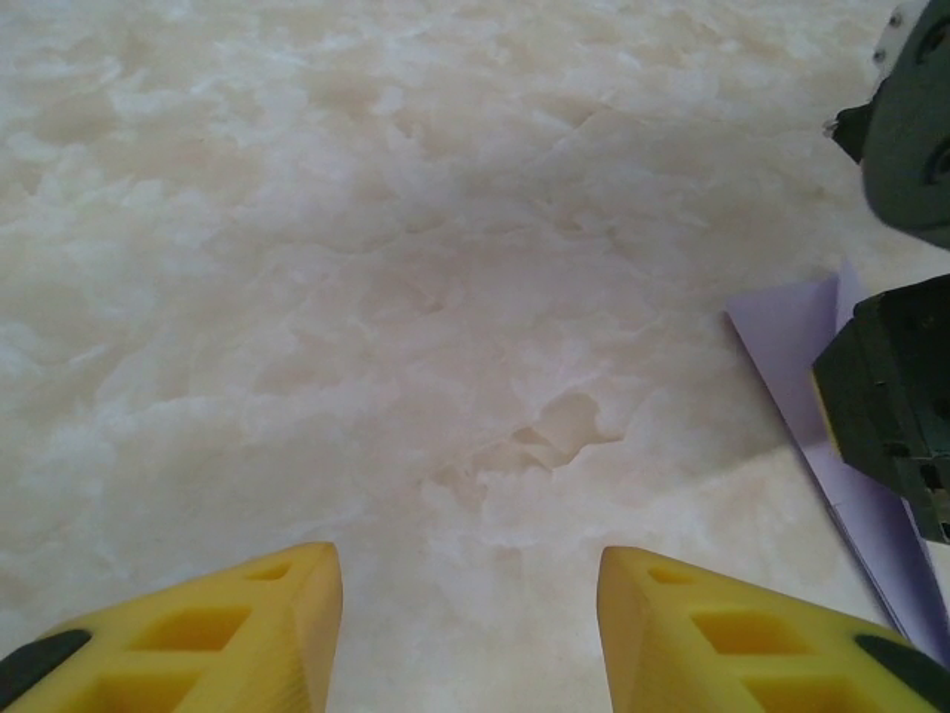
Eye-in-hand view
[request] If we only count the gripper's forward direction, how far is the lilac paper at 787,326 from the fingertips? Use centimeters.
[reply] 19 cm
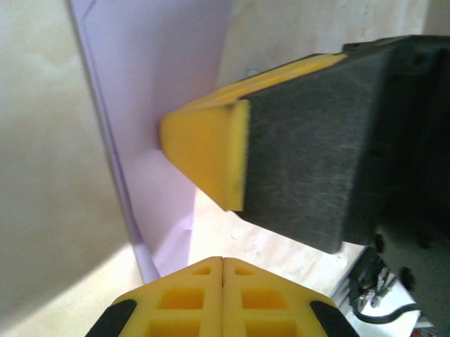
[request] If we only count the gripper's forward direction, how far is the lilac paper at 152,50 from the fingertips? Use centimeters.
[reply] 3 cm
